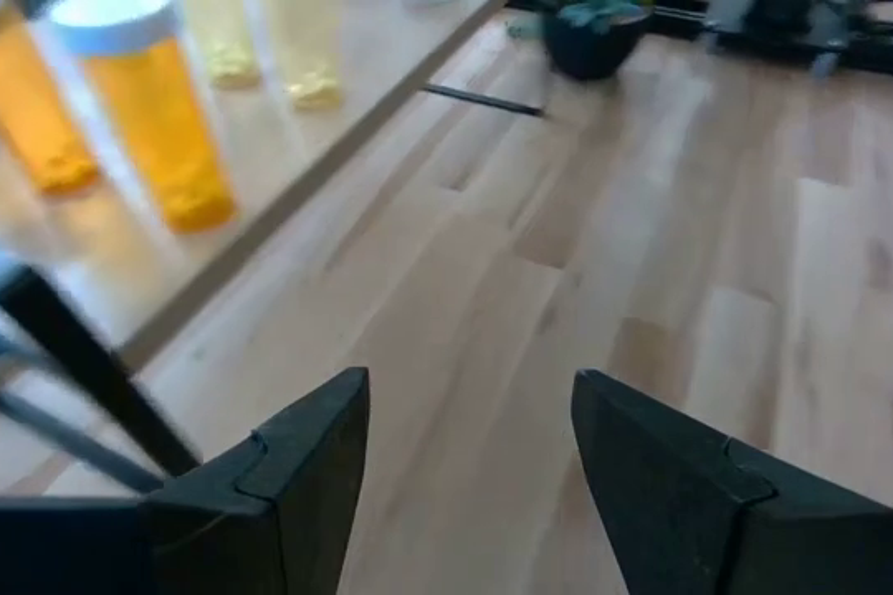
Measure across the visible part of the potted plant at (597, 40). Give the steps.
Actual size ≈ 8.0 cm
Endpoints: (544, 40), (637, 40)
Apparent size = 637 − 544 = 93 px
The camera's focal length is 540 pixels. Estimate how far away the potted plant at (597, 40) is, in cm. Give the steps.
Distance = focal length × actual size ÷ apparent size = 540 × 8.0 ÷ 93 = 46.5 cm
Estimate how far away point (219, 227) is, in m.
0.163
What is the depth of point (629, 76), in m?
0.518
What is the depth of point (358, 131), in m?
0.201
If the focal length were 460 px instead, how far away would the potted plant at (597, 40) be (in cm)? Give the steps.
Distance = focal length × actual size ÷ apparent size = 460 × 8.0 ÷ 93 = 39.6 cm
